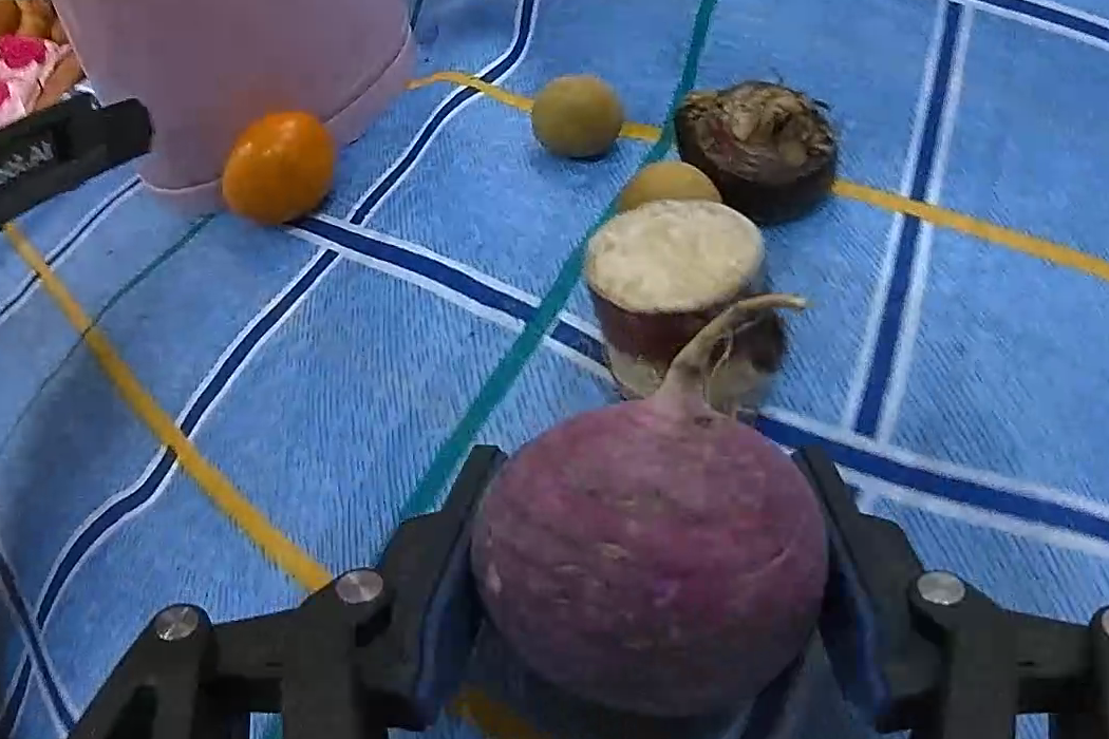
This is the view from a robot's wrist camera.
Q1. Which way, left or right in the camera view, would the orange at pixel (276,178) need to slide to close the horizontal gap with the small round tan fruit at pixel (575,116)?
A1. right

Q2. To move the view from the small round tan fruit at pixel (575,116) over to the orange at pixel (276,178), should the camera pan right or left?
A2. left

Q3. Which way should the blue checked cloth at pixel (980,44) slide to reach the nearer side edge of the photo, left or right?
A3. right

